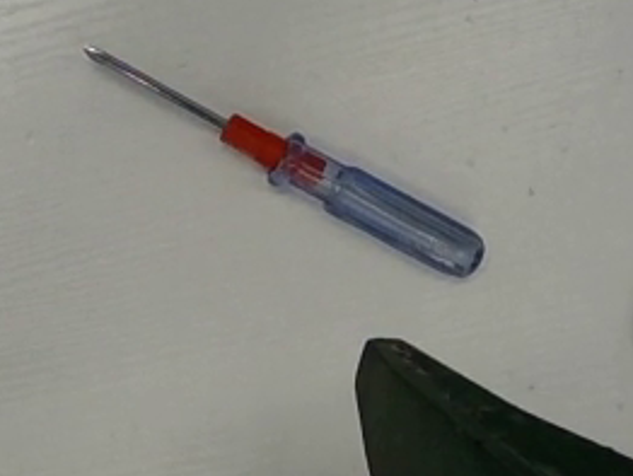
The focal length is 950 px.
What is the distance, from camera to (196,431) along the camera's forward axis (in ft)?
1.13

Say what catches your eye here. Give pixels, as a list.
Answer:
- clear-blue-handled screwdriver (324, 177)

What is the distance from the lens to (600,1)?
1.212 feet

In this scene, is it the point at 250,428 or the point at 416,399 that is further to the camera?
the point at 250,428

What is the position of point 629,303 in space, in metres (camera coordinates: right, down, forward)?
(0.114, 0.024, 0.378)

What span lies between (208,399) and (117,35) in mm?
136

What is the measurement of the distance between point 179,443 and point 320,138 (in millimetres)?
122

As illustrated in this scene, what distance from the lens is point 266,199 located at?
345mm

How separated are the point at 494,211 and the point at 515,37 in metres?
0.06

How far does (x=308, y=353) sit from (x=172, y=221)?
2.74 inches

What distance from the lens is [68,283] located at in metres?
0.33

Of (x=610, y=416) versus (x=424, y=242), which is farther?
(x=610, y=416)

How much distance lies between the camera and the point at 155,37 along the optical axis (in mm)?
334

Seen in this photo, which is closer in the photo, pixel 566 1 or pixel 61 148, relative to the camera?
pixel 61 148

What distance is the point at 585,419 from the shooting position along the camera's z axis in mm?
377

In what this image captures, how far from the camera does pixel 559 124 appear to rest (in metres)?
0.37

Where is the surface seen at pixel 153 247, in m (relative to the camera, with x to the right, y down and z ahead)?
(-0.059, 0.004, 0.337)

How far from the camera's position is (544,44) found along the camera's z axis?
14.40 inches
